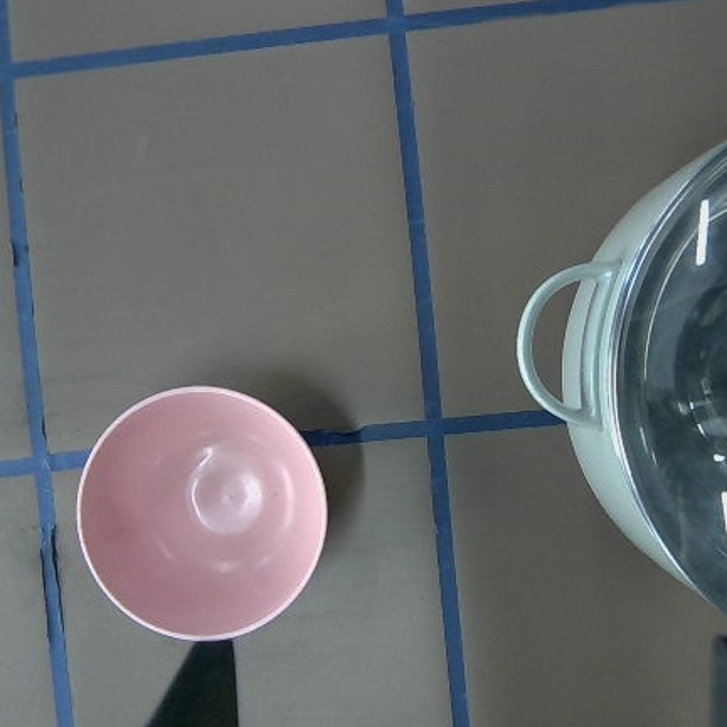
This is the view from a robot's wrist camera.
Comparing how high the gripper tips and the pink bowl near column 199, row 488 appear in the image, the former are lower.
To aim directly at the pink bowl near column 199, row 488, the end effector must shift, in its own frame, down.
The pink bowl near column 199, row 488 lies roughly 33 cm from the fingertips.
